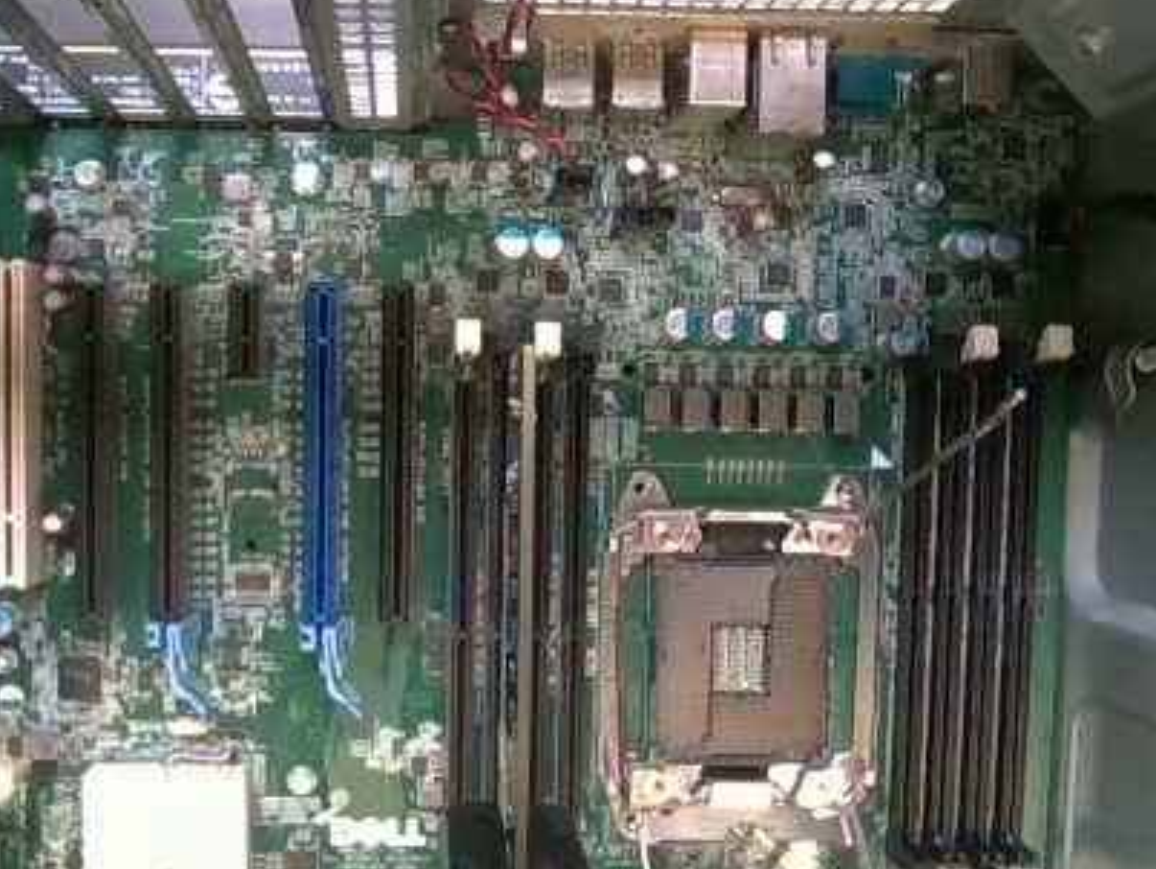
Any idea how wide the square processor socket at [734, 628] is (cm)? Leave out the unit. 4.9
